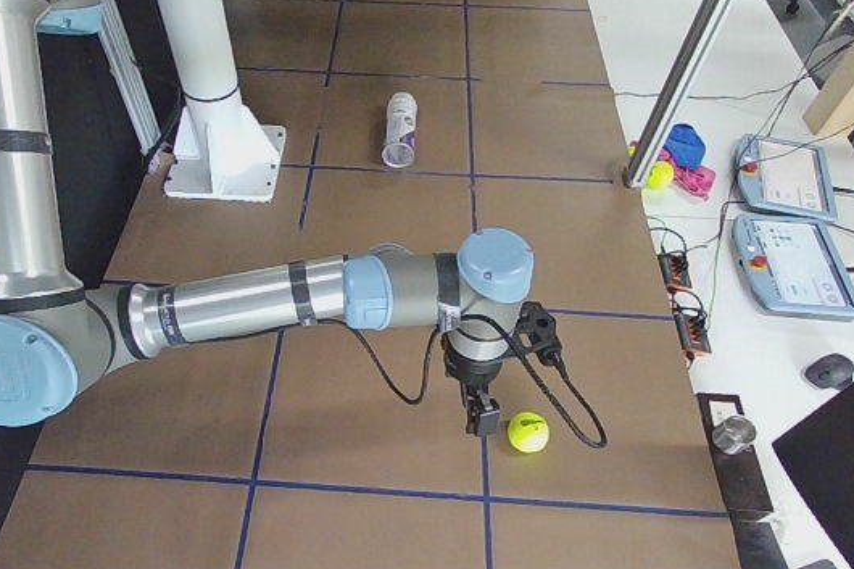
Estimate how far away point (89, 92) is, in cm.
131.8
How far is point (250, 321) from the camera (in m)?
0.735
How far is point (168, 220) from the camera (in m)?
1.373
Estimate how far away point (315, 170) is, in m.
1.479
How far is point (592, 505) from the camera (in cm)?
100.0
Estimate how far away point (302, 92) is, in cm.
164.6
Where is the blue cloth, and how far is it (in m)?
(685, 145), 1.648 m
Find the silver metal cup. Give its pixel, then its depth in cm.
(735, 434), 108.3 cm
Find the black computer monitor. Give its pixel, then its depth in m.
(833, 456), 0.891 m
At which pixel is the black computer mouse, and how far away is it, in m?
(833, 371), 1.237 m
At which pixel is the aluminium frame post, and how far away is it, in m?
(684, 83), 1.199 m
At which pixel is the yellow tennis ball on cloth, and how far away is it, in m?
(661, 174), 1.551 m
